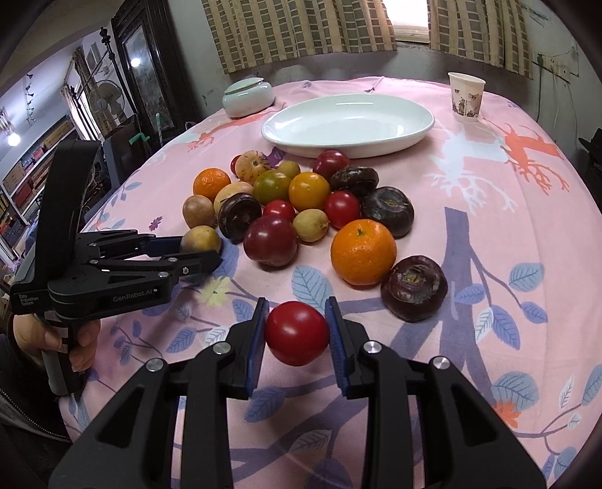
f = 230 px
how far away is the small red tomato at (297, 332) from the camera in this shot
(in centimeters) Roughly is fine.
9 cm
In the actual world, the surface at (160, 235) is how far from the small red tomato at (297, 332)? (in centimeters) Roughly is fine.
24 cm
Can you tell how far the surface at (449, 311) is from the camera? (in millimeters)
124 mm
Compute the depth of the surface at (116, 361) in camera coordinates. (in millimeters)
144 mm
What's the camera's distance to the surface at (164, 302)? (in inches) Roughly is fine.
5 in
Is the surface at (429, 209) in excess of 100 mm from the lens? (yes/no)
Yes
